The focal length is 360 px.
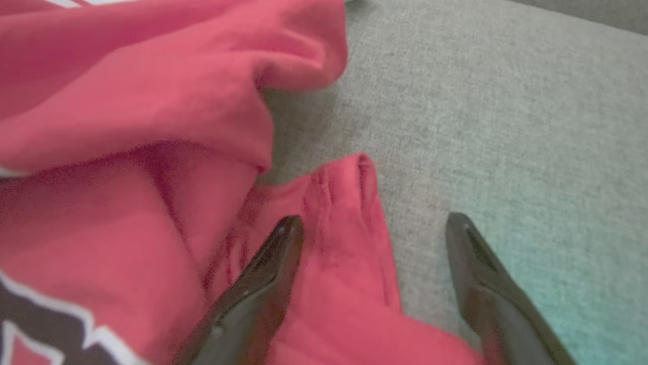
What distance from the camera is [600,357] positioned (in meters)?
0.081

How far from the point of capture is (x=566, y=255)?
0.323ft

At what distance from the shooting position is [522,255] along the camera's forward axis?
0.099m

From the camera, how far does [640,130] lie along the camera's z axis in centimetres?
11.7

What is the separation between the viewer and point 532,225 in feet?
0.338

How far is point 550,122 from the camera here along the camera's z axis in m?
0.117
